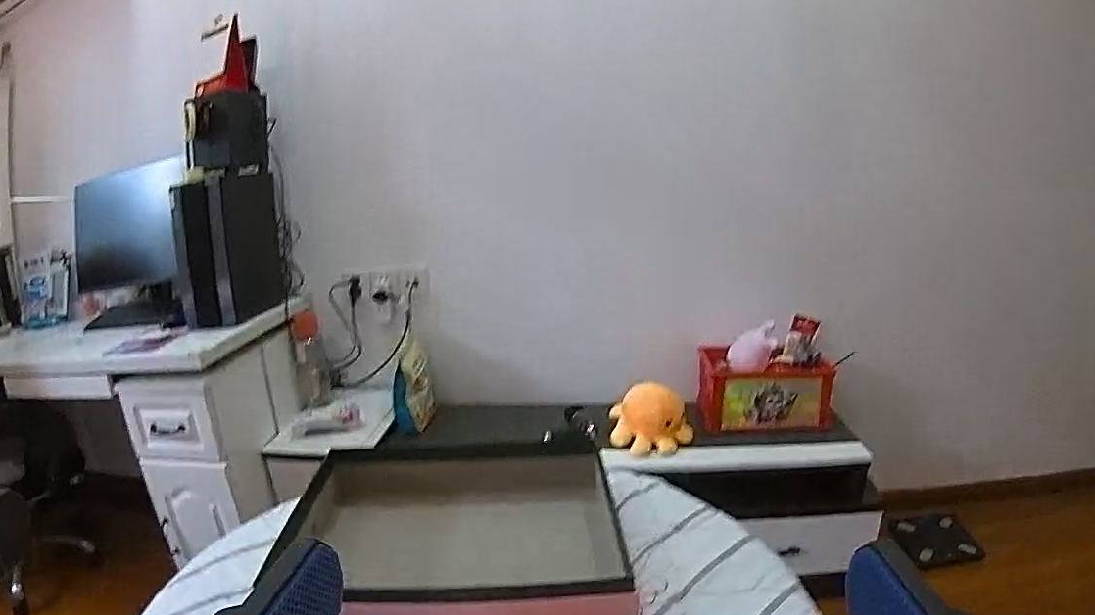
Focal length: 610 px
is a 300 mm opening between the fingers too small for the orange plush?
(A) No (B) Yes
-> A
i want the red box at pixel (778, 399) where the orange plush at pixel (647, 416) is. how far left/right, up/down and forward/back in camera terms?
(A) left 334 mm; down 35 mm; back 72 mm (B) left 334 mm; up 35 mm; back 72 mm (C) right 334 mm; up 35 mm; back 72 mm (D) right 334 mm; down 35 mm; back 72 mm
-> A
